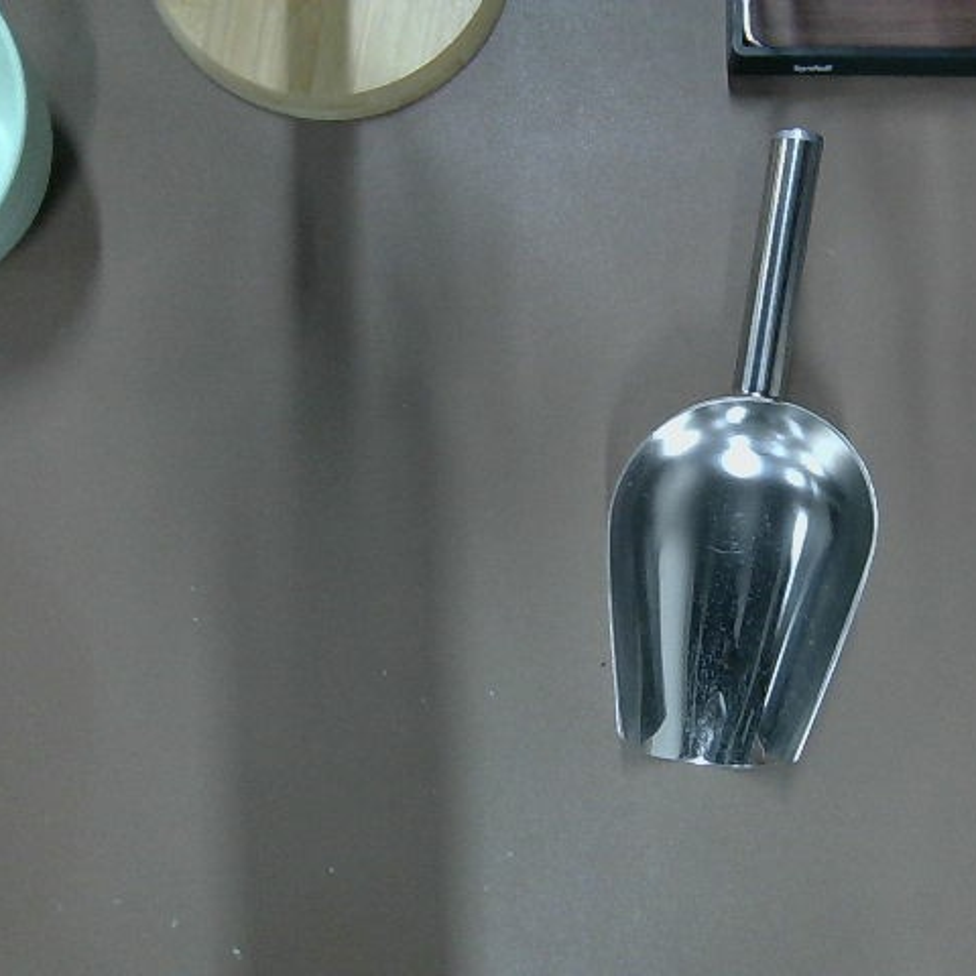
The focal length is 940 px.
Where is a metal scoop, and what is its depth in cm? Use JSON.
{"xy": [743, 513], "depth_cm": 34.1}
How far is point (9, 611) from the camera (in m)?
0.371
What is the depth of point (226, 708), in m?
0.372
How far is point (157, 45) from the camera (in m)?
0.380
